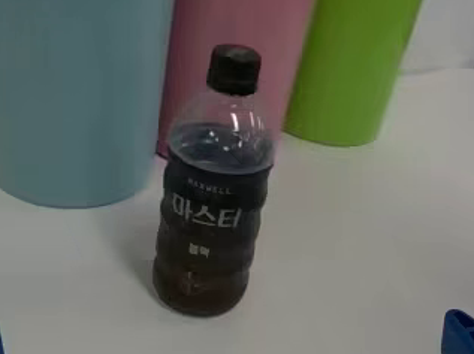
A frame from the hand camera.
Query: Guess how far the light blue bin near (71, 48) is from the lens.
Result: About 17.0 inches
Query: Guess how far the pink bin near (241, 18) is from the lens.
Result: About 20.2 inches
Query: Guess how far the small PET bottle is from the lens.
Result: About 13.9 inches
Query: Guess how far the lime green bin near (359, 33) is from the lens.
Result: About 24.4 inches
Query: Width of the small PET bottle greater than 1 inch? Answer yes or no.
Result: Yes
